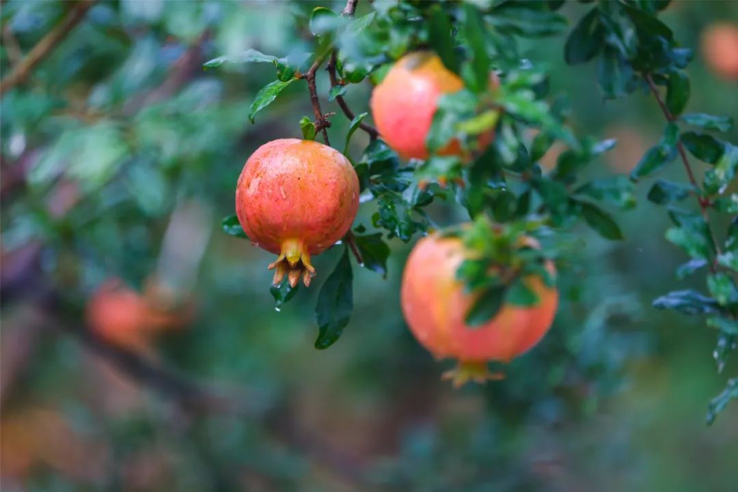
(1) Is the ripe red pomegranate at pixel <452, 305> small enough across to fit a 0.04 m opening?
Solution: Nope.
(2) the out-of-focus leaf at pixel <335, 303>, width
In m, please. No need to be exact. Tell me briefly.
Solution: Maybe 0.02 m.
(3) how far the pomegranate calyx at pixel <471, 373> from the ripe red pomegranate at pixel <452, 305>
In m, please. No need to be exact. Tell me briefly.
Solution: Best guess: 0.07 m.
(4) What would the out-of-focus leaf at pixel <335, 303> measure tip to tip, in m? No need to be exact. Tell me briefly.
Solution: It's about 0.06 m long.
